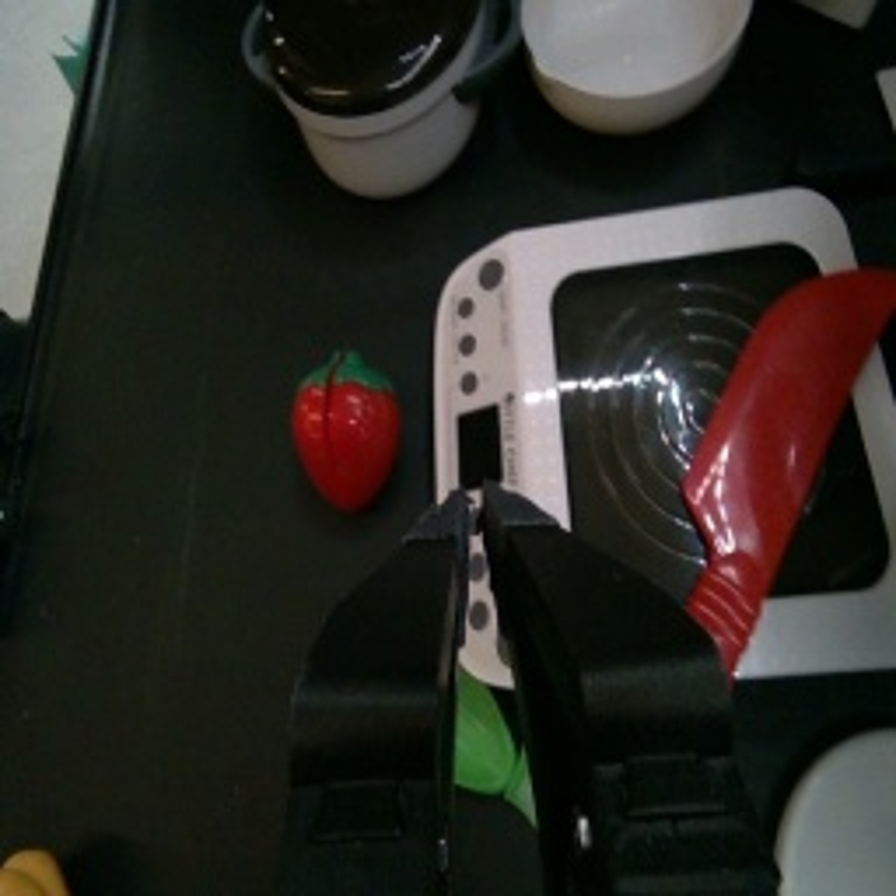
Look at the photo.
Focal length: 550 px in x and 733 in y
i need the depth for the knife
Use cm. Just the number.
20.9

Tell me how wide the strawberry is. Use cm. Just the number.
4.7

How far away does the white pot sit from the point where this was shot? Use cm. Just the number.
26.4

